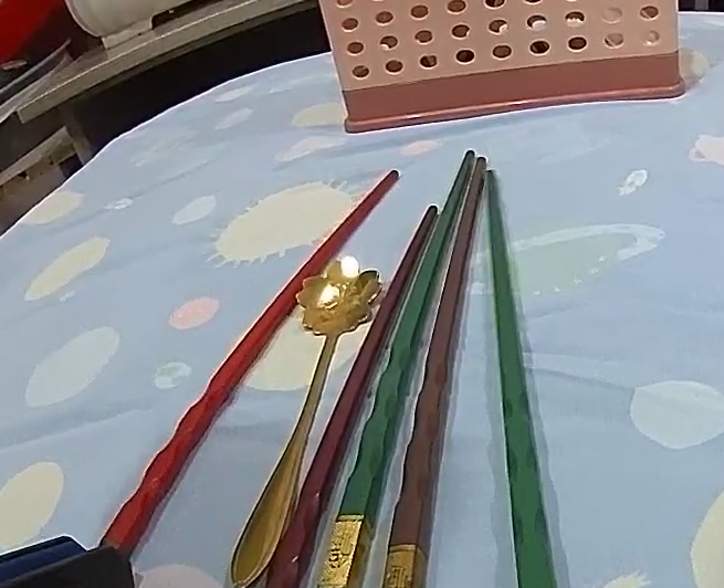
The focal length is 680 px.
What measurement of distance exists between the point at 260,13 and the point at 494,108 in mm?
411

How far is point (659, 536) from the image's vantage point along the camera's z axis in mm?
123

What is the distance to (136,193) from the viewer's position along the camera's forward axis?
16.40 inches

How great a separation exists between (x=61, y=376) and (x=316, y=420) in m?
0.133

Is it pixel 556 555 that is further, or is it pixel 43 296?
pixel 43 296

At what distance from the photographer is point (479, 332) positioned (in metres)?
0.197

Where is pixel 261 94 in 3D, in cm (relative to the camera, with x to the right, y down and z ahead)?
(-8.4, -15.8, 52.2)

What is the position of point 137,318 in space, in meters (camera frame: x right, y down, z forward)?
(-0.093, 0.006, 0.274)

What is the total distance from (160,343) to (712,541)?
20.0 cm

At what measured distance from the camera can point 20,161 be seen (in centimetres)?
81.7

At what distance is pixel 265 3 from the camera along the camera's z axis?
0.657 meters

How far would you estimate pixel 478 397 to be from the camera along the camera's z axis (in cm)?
17.4

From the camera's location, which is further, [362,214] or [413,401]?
[362,214]

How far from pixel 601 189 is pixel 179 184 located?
0.249 m

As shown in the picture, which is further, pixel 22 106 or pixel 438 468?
pixel 22 106

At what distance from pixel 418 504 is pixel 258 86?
478 millimetres

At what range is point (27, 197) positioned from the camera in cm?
78.4

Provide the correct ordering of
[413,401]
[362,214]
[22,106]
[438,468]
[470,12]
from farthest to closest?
1. [22,106]
2. [470,12]
3. [362,214]
4. [413,401]
5. [438,468]

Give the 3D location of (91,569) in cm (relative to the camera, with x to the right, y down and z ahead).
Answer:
(-6.7, 5.8, 14.4)

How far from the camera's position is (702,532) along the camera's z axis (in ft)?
0.393

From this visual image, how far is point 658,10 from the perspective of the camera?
0.311m

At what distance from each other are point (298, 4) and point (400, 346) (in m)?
0.588

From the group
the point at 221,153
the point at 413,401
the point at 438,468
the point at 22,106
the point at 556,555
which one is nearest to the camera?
the point at 556,555
